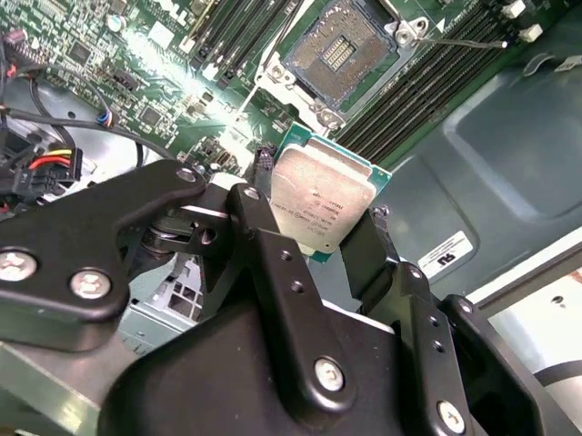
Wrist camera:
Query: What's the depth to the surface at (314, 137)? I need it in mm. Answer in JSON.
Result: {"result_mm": 143}
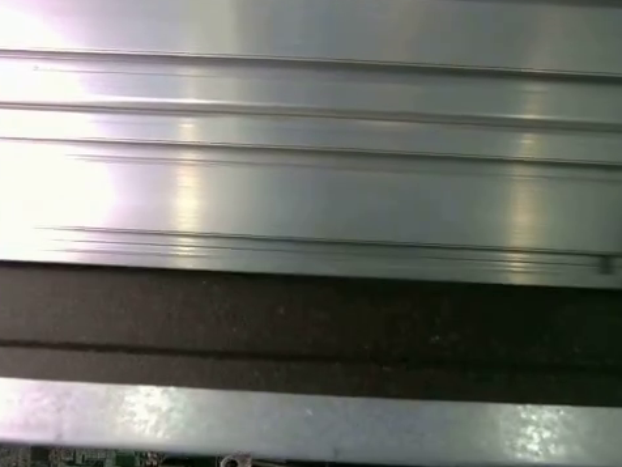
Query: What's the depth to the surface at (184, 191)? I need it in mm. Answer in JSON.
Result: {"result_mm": 239}
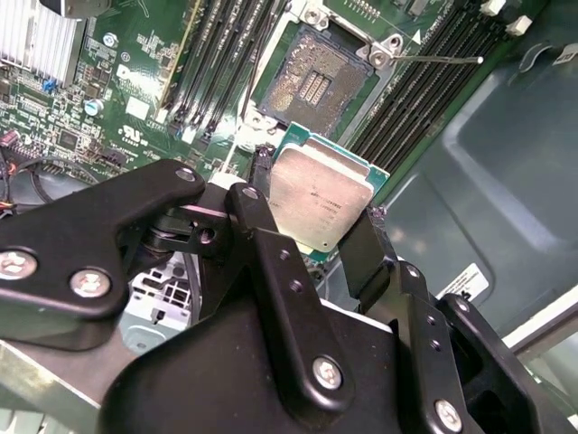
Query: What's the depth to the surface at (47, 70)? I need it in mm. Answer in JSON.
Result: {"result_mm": 214}
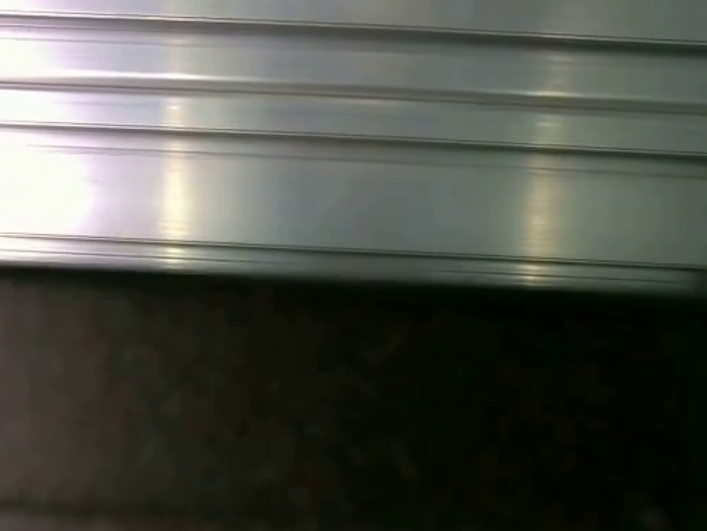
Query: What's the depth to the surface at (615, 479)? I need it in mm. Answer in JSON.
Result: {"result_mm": 171}
